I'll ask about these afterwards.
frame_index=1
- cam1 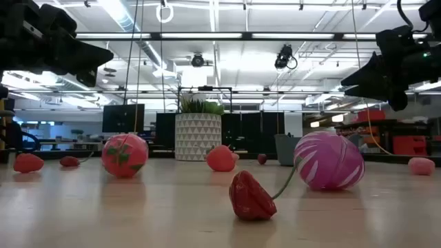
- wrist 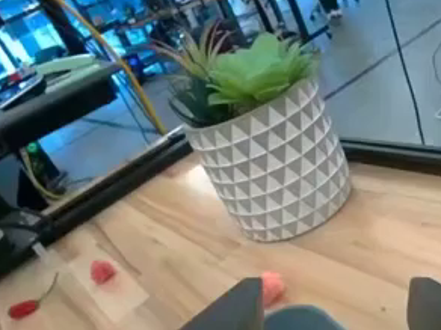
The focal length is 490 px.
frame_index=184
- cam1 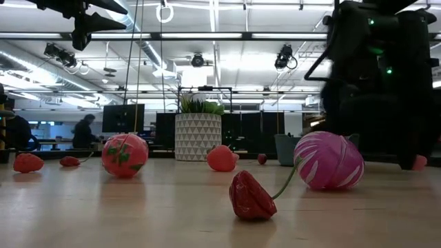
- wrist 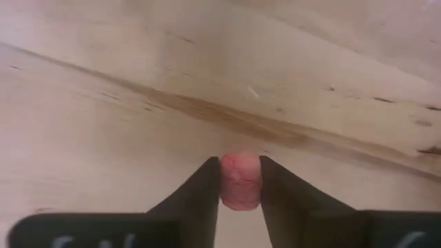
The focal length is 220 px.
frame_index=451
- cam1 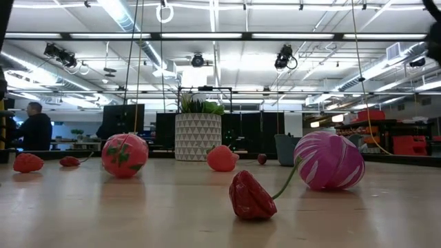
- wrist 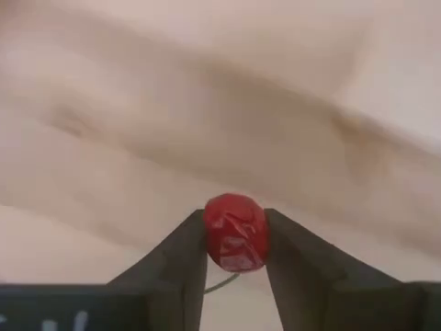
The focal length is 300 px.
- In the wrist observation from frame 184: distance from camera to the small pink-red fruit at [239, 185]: 9.5 centimetres
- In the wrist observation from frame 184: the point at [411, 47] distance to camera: 10.9 centimetres
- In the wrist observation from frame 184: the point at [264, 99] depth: 11.0 centimetres
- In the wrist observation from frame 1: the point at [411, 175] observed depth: 44.6 centimetres
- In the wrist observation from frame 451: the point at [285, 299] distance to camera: 8.1 centimetres
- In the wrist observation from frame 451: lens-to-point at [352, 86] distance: 12.1 centimetres
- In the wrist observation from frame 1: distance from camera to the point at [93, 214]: 76.2 centimetres
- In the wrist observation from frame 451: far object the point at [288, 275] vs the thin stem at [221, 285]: The thin stem at [221, 285]
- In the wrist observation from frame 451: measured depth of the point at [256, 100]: 12.5 centimetres
